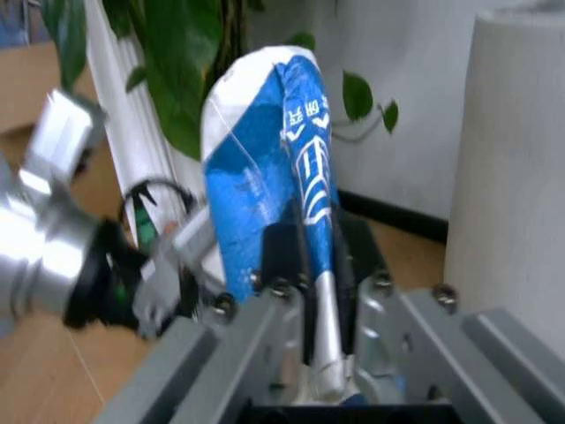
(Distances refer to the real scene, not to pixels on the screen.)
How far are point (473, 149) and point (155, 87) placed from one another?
1.654ft

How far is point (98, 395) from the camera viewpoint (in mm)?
622

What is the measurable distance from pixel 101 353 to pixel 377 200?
0.86 metres

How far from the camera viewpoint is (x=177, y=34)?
436 mm

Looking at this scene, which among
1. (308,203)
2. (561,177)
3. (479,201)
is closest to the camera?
(308,203)

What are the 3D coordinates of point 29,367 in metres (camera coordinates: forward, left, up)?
(0.692, 0.620, -0.284)

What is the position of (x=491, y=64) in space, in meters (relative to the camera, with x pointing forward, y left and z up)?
(0.305, -0.229, 0.122)

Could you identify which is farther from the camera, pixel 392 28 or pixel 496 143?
pixel 392 28

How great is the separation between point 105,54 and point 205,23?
1.877 ft

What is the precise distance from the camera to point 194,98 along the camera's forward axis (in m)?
0.45

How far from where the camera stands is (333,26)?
0.88m

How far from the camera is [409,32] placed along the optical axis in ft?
2.44

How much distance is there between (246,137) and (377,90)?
2.622ft

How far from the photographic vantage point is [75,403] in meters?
0.61

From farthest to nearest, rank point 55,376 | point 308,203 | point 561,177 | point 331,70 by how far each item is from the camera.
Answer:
point 331,70
point 55,376
point 561,177
point 308,203

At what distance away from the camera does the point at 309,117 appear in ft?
0.42

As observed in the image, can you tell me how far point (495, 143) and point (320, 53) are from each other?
72.1 cm

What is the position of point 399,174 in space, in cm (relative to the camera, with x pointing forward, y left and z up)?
(88.2, -36.9, 9.3)

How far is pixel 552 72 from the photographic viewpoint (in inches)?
9.54

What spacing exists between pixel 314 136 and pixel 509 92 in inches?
10.74

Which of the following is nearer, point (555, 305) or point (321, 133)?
point (321, 133)

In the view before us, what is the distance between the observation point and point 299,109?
0.429 ft

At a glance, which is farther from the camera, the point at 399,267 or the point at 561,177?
the point at 399,267
